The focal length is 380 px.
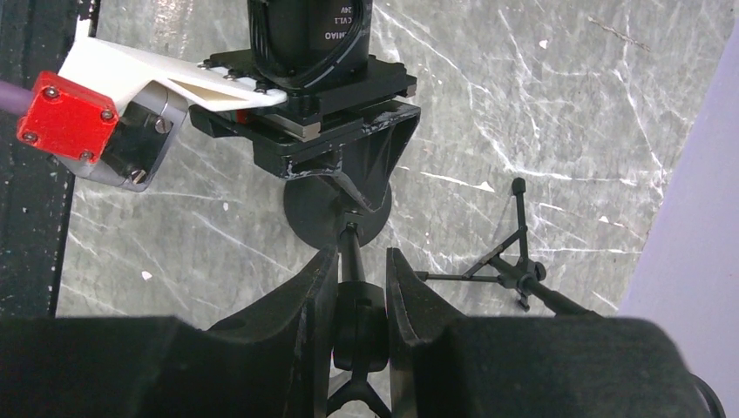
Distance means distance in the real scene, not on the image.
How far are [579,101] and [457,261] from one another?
0.820 ft

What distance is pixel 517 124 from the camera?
17.79 inches

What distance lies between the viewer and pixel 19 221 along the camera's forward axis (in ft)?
1.124

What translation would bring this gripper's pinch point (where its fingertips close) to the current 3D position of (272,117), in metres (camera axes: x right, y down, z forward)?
(-0.038, -0.057, 0.010)

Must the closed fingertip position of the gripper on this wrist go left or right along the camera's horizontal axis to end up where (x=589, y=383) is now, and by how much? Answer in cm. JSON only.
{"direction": "right", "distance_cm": 2.3}

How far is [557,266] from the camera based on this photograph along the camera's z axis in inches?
20.36

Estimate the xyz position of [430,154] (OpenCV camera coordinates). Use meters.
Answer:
(0.061, -0.060, 0.432)

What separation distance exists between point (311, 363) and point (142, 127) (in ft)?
0.310

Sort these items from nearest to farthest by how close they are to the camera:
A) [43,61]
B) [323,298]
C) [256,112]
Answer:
[323,298], [256,112], [43,61]

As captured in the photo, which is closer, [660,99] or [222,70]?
[222,70]

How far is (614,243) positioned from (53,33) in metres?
0.680

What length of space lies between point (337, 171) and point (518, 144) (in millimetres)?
328

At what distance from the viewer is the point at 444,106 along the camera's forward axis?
1.388 feet

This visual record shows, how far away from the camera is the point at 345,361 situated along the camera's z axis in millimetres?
127

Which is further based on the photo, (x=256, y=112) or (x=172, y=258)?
(x=172, y=258)

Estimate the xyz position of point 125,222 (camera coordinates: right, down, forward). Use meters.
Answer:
(-0.245, 0.015, 0.367)

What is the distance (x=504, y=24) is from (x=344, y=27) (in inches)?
12.91

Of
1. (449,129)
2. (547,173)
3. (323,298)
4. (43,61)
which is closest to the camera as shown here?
(323,298)

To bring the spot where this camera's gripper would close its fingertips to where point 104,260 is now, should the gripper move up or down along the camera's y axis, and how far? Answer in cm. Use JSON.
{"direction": "down", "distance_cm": 3.4}

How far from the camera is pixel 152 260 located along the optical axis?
382mm

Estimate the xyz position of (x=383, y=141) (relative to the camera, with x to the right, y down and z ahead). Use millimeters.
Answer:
(4, -38, 218)

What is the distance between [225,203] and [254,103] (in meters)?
0.261

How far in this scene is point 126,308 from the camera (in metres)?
0.386

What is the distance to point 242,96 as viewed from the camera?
0.487ft

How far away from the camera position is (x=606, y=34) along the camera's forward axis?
0.454 m

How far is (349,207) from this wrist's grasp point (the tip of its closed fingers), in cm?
14.4
